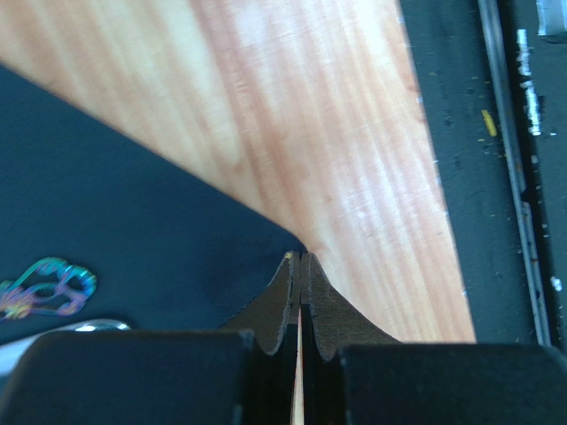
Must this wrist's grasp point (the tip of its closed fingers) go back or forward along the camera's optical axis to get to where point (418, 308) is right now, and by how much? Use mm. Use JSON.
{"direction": "forward", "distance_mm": 20}

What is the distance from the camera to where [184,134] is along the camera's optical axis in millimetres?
146

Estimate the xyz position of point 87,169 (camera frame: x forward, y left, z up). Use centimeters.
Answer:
(14.8, 7.4, 1.6)

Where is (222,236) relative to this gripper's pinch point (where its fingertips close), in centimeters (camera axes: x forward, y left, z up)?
(0.8, 3.2, 1.0)

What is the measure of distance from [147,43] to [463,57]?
0.118 m

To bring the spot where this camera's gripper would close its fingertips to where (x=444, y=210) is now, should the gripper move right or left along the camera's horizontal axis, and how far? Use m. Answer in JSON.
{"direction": "right", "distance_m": 0.060}

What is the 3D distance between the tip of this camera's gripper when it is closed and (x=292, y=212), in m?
0.022

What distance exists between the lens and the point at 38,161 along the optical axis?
0.147 m

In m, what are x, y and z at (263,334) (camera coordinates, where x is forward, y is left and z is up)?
(0.076, 0.004, -0.024)

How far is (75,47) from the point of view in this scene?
0.137 metres

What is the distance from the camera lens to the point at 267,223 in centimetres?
15.6

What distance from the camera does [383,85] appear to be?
0.142m

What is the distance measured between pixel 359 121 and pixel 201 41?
64mm

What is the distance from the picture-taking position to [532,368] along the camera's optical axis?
1.20 inches

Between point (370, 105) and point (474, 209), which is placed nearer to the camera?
point (370, 105)

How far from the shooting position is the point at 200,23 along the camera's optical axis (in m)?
0.135

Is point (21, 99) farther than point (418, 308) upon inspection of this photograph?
No

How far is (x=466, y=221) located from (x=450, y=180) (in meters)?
0.022

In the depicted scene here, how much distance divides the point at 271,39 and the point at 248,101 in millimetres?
23

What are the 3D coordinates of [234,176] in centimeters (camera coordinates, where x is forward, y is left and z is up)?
(15.0, 1.9, 1.4)

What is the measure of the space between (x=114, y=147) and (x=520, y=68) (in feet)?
0.511

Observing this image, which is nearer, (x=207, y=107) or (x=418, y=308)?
(x=207, y=107)

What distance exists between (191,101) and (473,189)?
125 mm

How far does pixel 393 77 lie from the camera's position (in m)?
0.141

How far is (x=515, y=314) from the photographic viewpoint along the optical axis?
0.188m
